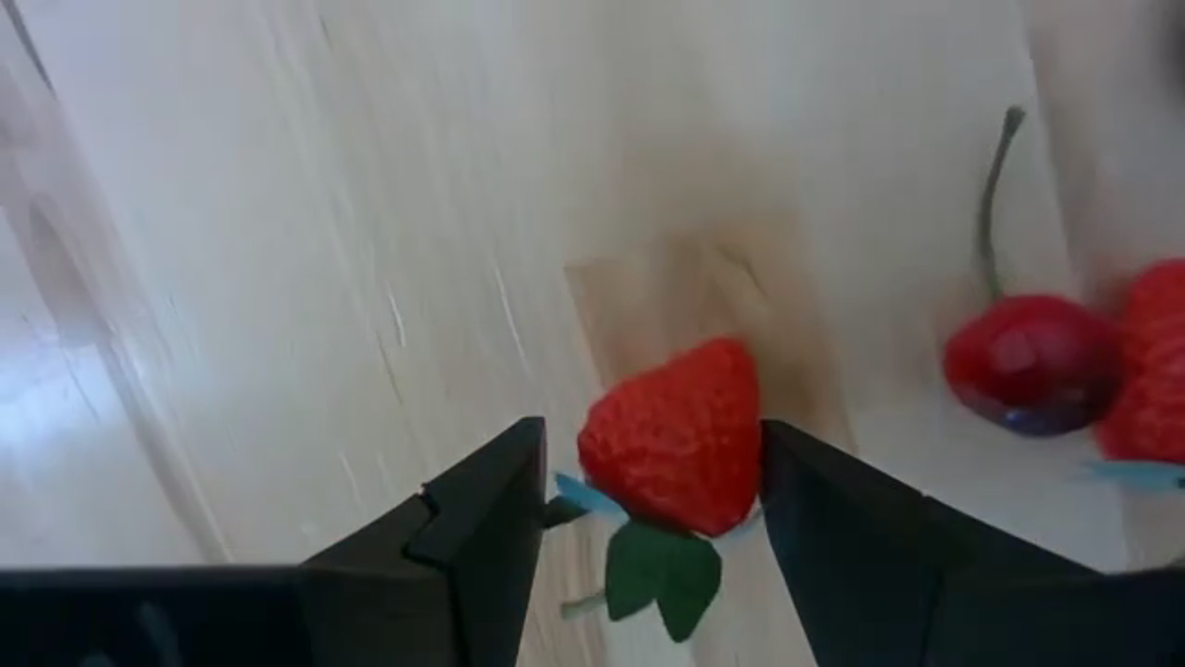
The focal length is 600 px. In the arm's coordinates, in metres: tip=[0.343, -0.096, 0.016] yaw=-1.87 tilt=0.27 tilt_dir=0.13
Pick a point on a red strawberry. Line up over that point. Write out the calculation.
Red strawberry: at (669, 443)
Going straight down, the gripper lands at: (653, 443)
Error right in the picture ≈ 0.002 m
Error up in the picture ≈ 0.003 m
Picture right, in the arm's axes = (cos(yaw), sin(yaw)) = (cos(-1.87), sin(-1.87)) = (-0.295, -0.956)
Picture up, in the arm's axes = (-sin(yaw), cos(yaw)) = (0.956, -0.295)
Move = error right · picture right + error up · picture up = 0.002 · (-0.295, -0.956) + 0.003 · (0.956, -0.295) = (0.002, -0.003) m
Goal = tip + move = (0.343, -0.096) + (0.002, -0.003) = (0.345, -0.099) m
Length of the move = √(0.002² + (-0.003)²) = 0.004 m
Lined up to begin with (within 0.02 m)? 0.004 < 0.02, so yes
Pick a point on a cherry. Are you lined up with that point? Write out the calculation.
Cherry: at (1030, 360)
Going straight down, the gripper lands at: (653, 443)
Error right in the picture ≈ 0.061 m
Error up in the picture ≈ 0.017 m
Picture right, in the arm's axes = (cos(yaw), sin(yaw)) = (cos(-1.87), sin(-1.87)) = (-0.295, -0.956)
Picture up, in the arm's axes = (-sin(yaw), cos(yaw)) = (0.956, -0.295)
Move = error right · picture right + error up · picture up = 0.061 · (-0.295, -0.956) + 0.017 · (0.956, -0.295) = (-0.002, -0.063) m
Goal = tip + move = (0.343, -0.096) + (-0.002, -0.063) = (0.341, -0.159) m
Length of the move = √((-0.002)² + (-0.063)²) = 0.063 m
Lined up (within 0.02 m)? 0.063 ≥ 0.02, so no
